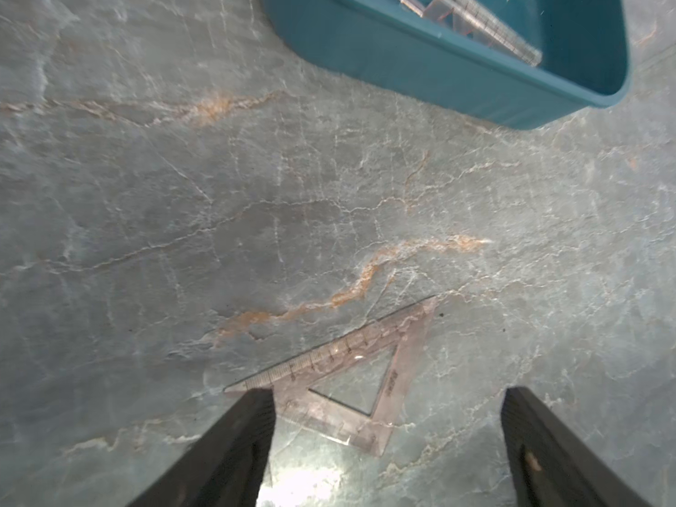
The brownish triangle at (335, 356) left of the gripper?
yes
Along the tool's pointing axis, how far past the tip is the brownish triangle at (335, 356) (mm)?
approx. 53 millimeters
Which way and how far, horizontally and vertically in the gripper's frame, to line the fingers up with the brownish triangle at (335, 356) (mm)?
left: 24 millimeters, down: 39 millimeters
